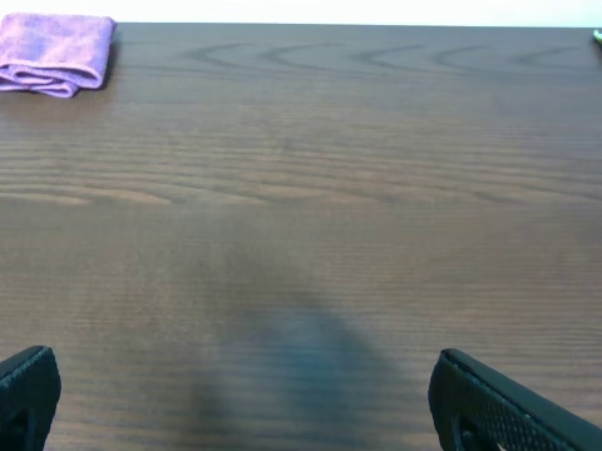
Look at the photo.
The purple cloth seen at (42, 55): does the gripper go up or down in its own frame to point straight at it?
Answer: up
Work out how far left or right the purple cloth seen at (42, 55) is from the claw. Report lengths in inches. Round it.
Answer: left by 8
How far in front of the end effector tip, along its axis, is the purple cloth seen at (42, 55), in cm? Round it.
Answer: 36
